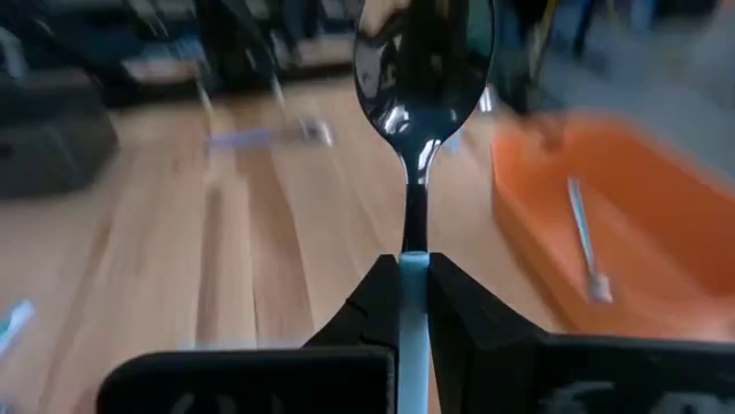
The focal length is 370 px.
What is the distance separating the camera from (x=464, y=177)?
42.6cm

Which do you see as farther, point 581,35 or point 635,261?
point 581,35

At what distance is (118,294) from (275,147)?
240mm

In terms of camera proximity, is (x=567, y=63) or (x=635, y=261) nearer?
(x=635, y=261)

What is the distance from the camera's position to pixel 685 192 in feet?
0.990

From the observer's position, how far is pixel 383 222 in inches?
14.65

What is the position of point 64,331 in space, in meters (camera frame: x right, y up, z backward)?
(-0.239, -0.096, -0.284)

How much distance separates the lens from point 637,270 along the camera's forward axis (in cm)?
32.1

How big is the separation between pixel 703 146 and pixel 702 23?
84.61 inches

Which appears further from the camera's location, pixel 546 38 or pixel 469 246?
pixel 546 38

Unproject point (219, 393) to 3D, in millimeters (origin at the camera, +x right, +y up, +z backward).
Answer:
(-15, -18, -36)

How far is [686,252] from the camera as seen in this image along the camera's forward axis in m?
0.305

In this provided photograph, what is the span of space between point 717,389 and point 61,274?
42.7 centimetres

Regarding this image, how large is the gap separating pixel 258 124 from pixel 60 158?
0.735 feet

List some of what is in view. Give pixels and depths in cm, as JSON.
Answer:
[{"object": "light-blue-handled spoon", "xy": [419, 69], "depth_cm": 10.4}]

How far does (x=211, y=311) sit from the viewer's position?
0.977ft

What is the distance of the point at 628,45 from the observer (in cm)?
315.9

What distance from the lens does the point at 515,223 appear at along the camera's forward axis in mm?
315
